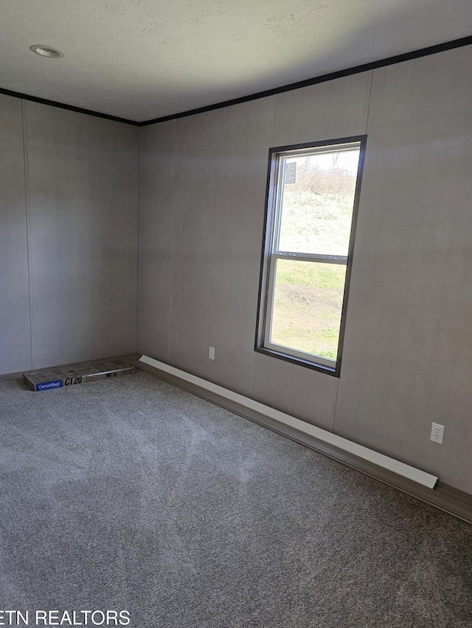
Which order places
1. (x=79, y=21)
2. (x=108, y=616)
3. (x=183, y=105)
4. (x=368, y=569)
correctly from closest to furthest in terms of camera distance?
(x=108, y=616)
(x=368, y=569)
(x=79, y=21)
(x=183, y=105)

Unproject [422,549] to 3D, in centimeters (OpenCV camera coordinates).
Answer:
(92, 116, 217)

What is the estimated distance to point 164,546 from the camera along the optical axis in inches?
82.7

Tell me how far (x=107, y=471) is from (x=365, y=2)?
288 cm

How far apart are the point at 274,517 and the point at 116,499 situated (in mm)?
875

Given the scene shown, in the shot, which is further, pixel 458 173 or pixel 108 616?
pixel 458 173

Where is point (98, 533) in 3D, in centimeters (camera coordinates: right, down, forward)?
(-68, 108, 217)

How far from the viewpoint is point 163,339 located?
15.7 feet

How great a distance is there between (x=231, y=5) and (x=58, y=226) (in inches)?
112

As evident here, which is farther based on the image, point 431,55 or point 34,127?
point 34,127

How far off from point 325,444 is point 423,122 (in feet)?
7.18

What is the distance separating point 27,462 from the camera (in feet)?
9.08

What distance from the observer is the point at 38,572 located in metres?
1.91

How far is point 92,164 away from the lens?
4536 mm

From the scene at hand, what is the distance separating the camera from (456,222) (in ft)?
8.34

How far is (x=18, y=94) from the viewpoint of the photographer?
393 centimetres

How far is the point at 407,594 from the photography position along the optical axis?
1.88 m

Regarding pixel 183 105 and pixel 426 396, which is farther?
pixel 183 105

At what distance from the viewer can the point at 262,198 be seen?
3.62 meters

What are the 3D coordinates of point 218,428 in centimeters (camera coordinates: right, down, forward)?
(-13, 88, 338)

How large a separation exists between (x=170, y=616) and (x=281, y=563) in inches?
22.1

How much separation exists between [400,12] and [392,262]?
4.38 feet

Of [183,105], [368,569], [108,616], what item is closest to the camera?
[108,616]
